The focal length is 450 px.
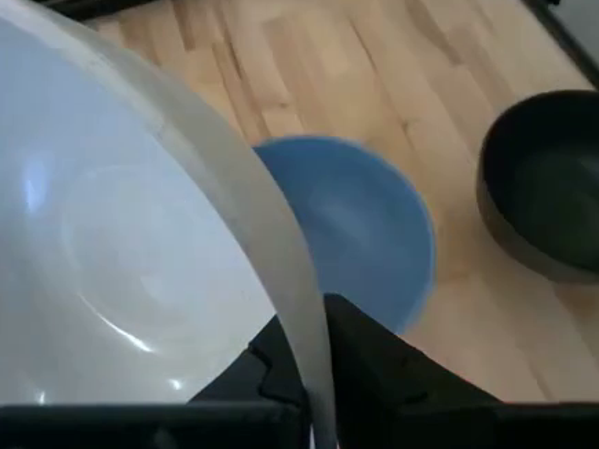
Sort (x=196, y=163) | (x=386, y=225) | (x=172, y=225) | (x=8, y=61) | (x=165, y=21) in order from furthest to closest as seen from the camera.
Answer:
1. (x=165, y=21)
2. (x=386, y=225)
3. (x=172, y=225)
4. (x=8, y=61)
5. (x=196, y=163)

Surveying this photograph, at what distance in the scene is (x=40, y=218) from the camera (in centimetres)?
13.8

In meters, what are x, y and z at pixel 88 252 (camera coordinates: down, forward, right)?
(0.009, 0.141, -0.068)

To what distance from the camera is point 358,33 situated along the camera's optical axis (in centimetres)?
48.3

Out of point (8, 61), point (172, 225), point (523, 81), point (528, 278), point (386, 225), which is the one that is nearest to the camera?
point (8, 61)

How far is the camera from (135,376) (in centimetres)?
14.4

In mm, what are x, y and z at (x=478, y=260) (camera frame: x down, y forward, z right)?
(30, 366, 144)

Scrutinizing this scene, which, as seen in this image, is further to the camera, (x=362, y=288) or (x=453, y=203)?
(x=453, y=203)

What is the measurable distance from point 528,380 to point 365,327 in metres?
0.298

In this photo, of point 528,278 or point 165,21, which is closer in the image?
point 528,278

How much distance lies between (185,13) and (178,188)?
0.462m

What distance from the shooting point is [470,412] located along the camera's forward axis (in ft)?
0.131

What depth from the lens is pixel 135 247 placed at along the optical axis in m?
0.137

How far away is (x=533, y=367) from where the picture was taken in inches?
12.94

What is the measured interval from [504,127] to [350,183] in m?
0.125

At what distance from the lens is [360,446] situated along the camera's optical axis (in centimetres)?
7.2

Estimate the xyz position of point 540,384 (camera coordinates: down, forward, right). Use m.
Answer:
(0.115, 0.323, 0.172)

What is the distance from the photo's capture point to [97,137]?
0.119 m

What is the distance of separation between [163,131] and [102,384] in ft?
0.375

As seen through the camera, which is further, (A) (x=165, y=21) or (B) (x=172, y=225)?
(A) (x=165, y=21)

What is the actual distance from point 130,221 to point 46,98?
41mm

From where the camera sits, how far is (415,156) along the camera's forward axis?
1.352 feet

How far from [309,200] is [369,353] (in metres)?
0.272
